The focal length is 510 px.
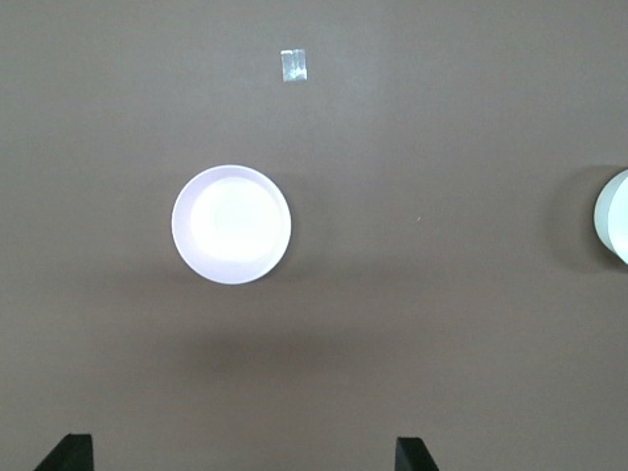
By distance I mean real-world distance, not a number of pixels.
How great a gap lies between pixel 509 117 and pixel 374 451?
0.41 metres

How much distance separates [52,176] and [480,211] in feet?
1.52

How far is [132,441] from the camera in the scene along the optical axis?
0.59 meters

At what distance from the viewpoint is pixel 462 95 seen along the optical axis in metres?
0.55

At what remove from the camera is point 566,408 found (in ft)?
2.05

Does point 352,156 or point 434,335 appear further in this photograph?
point 434,335

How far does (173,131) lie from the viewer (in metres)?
0.53

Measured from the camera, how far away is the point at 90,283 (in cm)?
55.3

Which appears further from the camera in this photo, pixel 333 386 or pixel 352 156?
pixel 333 386

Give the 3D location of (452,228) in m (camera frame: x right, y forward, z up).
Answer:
(0.151, 0.573, 0.008)

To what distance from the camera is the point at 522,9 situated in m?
0.54

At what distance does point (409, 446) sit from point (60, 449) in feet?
0.31

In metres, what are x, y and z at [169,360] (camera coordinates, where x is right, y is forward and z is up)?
(-0.166, 0.574, -0.143)

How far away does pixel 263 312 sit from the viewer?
57.5 cm

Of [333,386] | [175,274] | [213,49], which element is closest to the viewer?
[213,49]

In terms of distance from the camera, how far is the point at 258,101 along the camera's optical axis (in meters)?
0.53

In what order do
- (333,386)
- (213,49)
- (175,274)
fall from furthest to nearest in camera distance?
(333,386), (175,274), (213,49)

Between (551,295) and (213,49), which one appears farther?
(551,295)

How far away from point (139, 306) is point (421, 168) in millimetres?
344

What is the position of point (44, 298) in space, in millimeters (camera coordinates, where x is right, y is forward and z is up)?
(-303, 552, -70)

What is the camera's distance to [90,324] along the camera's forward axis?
0.56 meters

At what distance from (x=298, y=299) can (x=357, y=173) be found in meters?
0.15

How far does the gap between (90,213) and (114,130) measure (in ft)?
0.31
